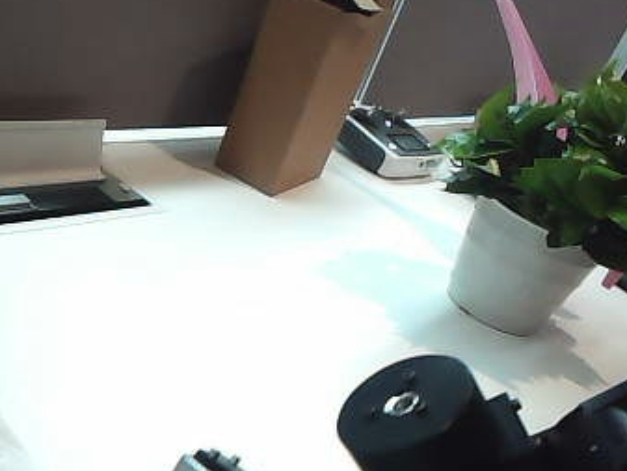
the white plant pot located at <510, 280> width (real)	0.13 m.
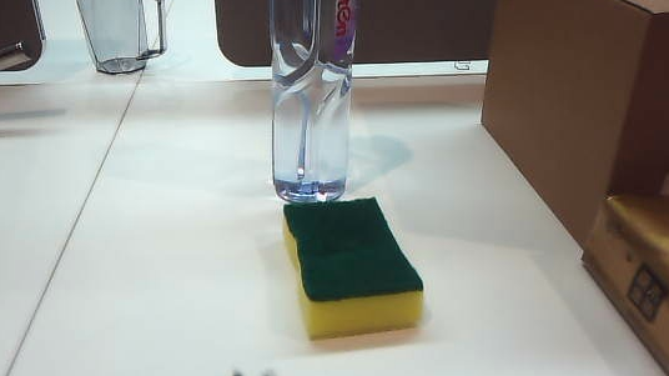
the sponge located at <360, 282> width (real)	0.07 m.
